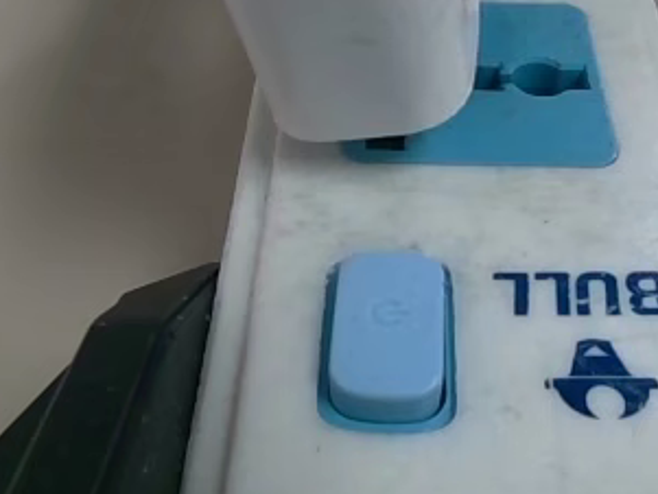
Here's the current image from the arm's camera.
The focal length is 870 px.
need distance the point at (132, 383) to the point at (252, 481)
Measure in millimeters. 13 mm.
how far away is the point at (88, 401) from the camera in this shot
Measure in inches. 2.9 in.
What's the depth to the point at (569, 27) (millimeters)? 115 mm.
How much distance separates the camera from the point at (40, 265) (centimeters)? 13.1 cm.
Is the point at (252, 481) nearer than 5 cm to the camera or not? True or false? False.
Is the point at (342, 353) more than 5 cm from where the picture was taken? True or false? True.
